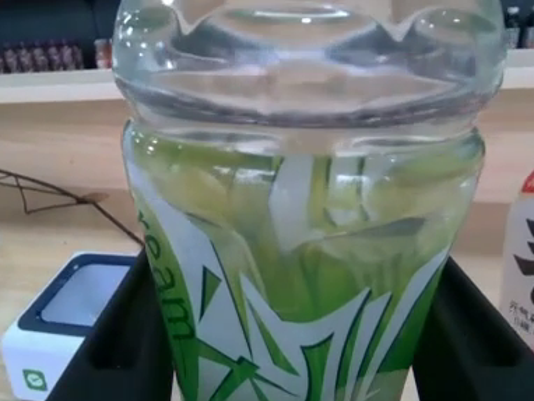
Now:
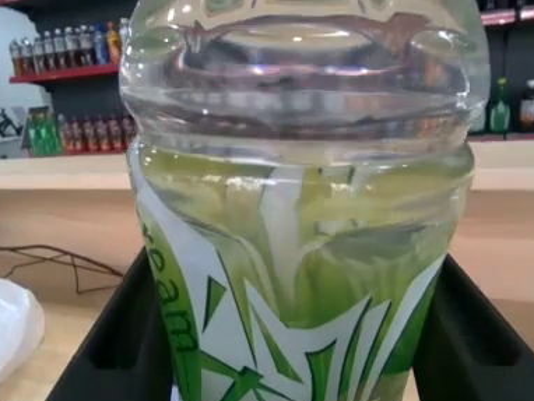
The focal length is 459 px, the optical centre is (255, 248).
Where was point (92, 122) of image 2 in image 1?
[15, 50]
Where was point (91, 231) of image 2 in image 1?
[33, 152]
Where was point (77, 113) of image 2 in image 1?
out of view
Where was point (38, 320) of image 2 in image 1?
out of view
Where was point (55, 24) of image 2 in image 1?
out of view
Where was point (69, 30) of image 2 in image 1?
out of view
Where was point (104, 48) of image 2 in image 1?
out of view
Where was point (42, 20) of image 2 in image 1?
out of view
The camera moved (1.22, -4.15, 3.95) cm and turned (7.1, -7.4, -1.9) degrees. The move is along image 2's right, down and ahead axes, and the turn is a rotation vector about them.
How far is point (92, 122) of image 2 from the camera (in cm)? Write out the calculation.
Same point in image 1: (15, 50)
Lens distortion: small
Without the rotation = (15, 50) rotated by (-7.1, 7.4, 1.9) degrees = (100, 117)
Parallax in x = 100 - 92 = 8 px, too small to triangulate
Estimated depth: about 220.8 cm
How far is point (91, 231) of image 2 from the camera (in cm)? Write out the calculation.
Same point in image 1: (33, 152)
Lens distortion: small
Without the rotation = (33, 152) rotated by (-7.1, 7.4, 1.9) degrees = (108, 208)
Parallax in y = 208 - 231 = -23 px
Pixels from centre = 208 - 248 = -40 px
Depth = (focal length * move down - pixels from centre * move ahead) / parallax = (459 * (-4.15) - (-40) * 3.95) / (-23) = (-1904.85 - (-158)) / (-23) = -1746.85 / (-23) = 76.0 cm
